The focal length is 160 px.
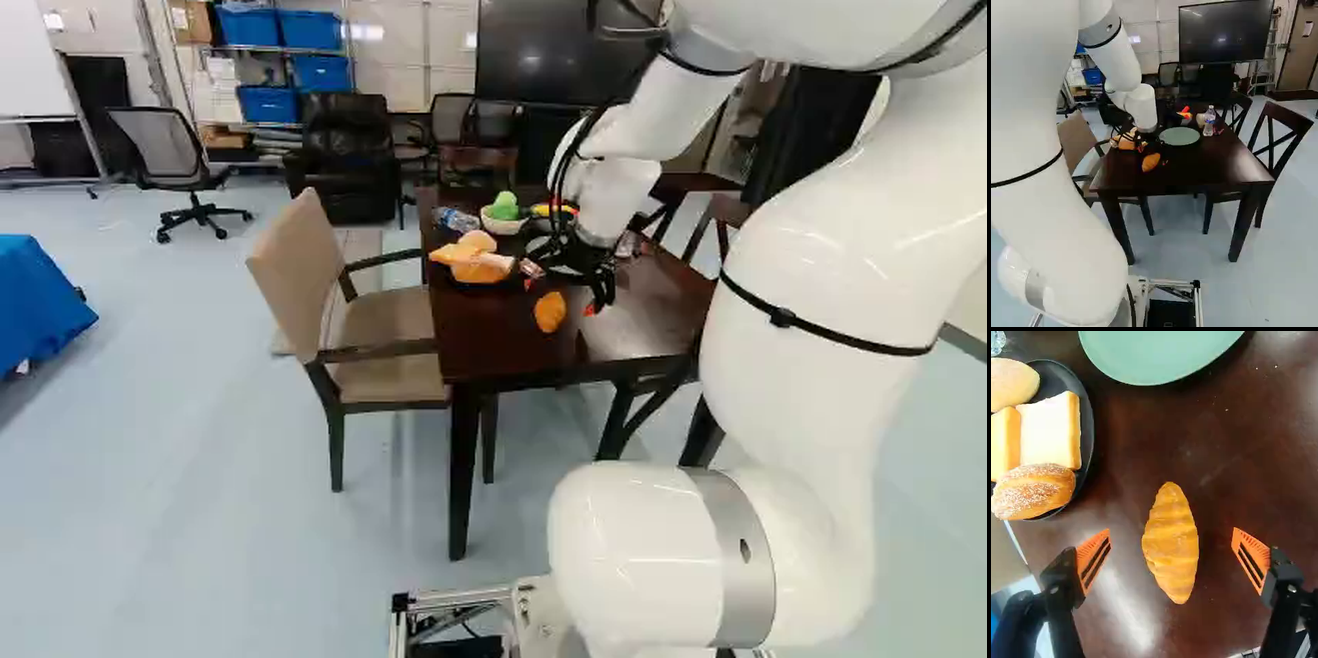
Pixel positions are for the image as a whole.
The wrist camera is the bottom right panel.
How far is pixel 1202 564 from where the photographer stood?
0.197 m

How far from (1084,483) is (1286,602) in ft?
0.875

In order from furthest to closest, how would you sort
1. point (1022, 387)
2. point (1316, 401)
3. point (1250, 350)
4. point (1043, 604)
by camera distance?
point (1022, 387), point (1250, 350), point (1316, 401), point (1043, 604)

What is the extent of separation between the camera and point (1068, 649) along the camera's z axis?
3.09 inches

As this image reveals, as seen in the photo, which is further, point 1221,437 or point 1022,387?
point 1022,387

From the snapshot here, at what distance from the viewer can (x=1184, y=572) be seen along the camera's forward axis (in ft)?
0.556

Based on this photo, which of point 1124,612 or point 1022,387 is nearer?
point 1124,612

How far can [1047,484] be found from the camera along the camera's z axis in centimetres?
21.1

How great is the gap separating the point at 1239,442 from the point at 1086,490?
0.733ft

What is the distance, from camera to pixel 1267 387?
0.565 ft

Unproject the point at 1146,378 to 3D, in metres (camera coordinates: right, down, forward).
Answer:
(-0.010, -0.146, 0.212)

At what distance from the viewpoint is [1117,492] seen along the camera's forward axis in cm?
24.1

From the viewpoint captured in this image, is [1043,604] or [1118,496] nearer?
[1043,604]

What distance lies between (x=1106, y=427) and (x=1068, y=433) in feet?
0.174

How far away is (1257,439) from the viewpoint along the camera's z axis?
176 mm

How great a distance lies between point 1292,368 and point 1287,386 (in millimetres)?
20

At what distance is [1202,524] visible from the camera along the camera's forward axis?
197mm

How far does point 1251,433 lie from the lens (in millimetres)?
178

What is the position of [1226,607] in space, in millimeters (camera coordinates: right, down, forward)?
(88, 139, 186)

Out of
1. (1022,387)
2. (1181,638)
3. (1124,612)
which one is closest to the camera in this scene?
(1181,638)

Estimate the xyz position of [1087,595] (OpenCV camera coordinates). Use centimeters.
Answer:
(-10.4, 15.7, 25.9)

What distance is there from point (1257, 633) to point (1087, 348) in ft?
1.414

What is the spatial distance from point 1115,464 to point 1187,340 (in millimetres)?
178
